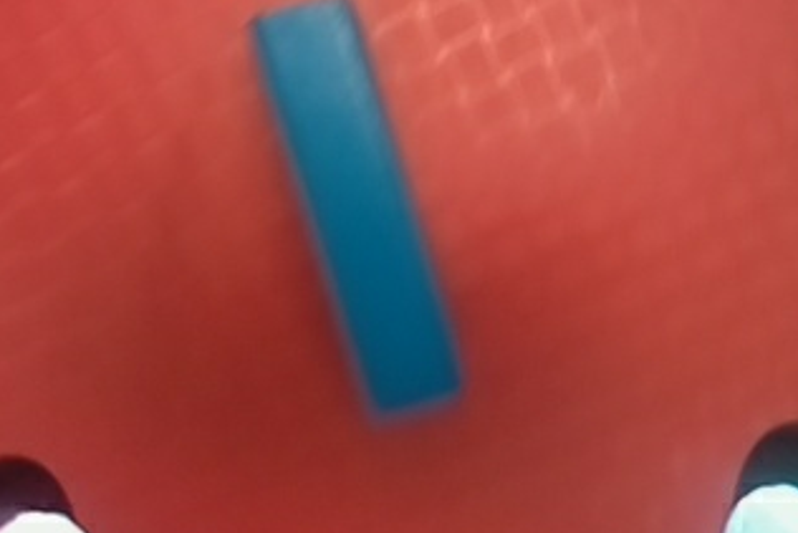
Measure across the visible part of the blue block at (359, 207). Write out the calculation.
True span ~ 6.8 cm
Edges: (297, 7), (423, 409)
Apparent span = sqrt((423 - 297)**2 + (409 - 7)**2) = 421 px
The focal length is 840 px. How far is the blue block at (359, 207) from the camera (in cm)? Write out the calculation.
Distance = focal length * true span / apparent span = 840 * 6.8 / 421 = 13.6 cm
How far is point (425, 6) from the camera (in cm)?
15.3
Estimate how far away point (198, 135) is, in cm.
15.5
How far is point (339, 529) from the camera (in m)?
0.16
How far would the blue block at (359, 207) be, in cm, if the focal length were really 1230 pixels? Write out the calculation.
Distance = focal length * true span / apparent span = 1230 * 6.8 / 421 = 19.9 cm
